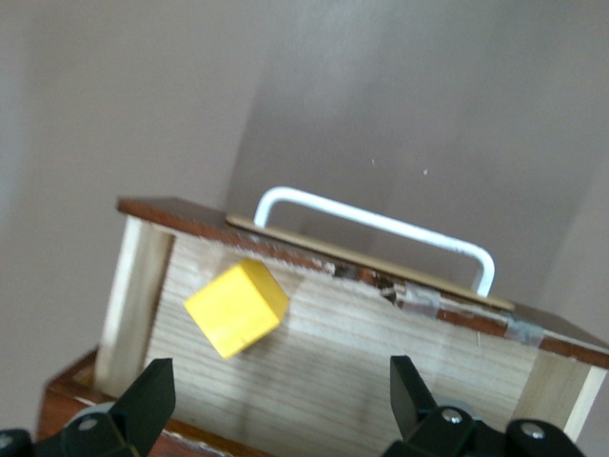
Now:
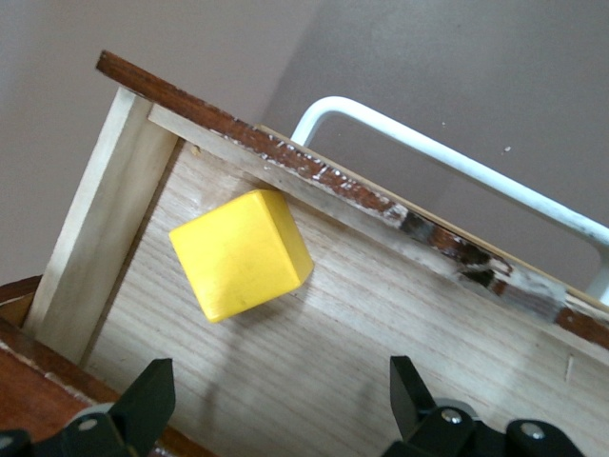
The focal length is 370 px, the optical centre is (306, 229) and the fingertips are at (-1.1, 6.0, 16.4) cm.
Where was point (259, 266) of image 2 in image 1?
[250, 314]
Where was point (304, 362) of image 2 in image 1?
[297, 370]
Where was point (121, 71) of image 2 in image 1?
[133, 208]
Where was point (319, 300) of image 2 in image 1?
[298, 323]
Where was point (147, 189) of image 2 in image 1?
[157, 268]
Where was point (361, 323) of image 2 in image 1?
[331, 334]
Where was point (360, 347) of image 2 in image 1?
[334, 351]
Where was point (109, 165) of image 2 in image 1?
[132, 265]
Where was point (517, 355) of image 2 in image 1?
[443, 335]
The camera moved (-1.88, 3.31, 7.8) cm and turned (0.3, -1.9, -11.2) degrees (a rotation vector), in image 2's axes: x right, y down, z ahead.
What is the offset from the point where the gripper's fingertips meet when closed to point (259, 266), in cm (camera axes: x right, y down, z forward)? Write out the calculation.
Same point in image 1: (250, 314)
Lens distortion: small
With the camera's turn undone = (250, 314) rotated by (-0.3, 1.9, 11.2) degrees = (247, 304)
Parallax in y = 304 - 266 = 38 px
Pixels from centre = 304 - 229 = 75 px
Depth = (focal length × move down - pixels from centre × move ahead) / parallax = (370 × 3.31 - 75 × 7.8) / 38 = (1224.7 - 585) / 38 = 639.7 / 38 = 16.8 cm
Right of the camera = (x - centre x) × depth / focal length = (259 - 306) × 16.8 / 370 = -2.1 cm
Down from the camera = (y - centre y) × depth / focal length = (266 - 229) × 16.8 / 370 = 1.7 cm
From the fingertips = (right, down, depth) - fingertips = (-2.1, 1.7, 16.8) - (-1.1, 6.0, 16.4) = (-1.0, -4.3, 0.4) cm
Is that point where the fingertips would close? no
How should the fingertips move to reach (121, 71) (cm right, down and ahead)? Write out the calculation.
Same point in image 1: (133, 208)
Lens distortion: small
With the camera's turn undone = (133, 208) rotated by (-0.3, 1.9, 11.2) degrees = (155, 179)
Parallax in y = 179 - 71 = 108 px
Pixels from centre = 179 - 229 = -50 px
Depth = (focal length × move down - pixels from centre × move ahead) / parallax = (370 × 3.31 - (-50) × 7.8) / 108 = (1224.7 - (-390)) / 108 = 1614.7 / 108 = 15.0 cm
Right of the camera ≈ -7.7 cm
Down from the camera ≈ -6.5 cm
From the fingertips = (right, down, depth) - fingertips = (-7.7, -6.5, 15.0) - (-1.1, 6.0, 16.4) = (-6.6, -12.5, -1.4) cm
Is that point where the fingertips would close? no
